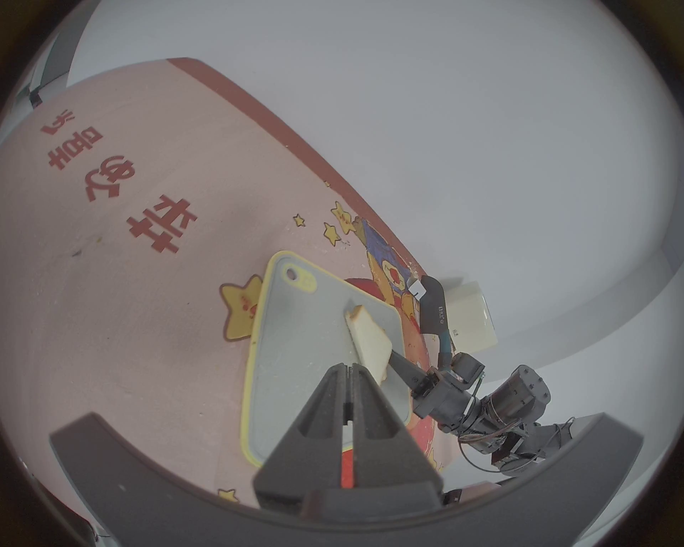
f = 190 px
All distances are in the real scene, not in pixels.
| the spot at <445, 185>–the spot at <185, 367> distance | 55.0 cm |
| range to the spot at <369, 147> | 35.4 cm |
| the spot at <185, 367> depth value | 8.7 cm |
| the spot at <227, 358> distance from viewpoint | 11.0 cm |
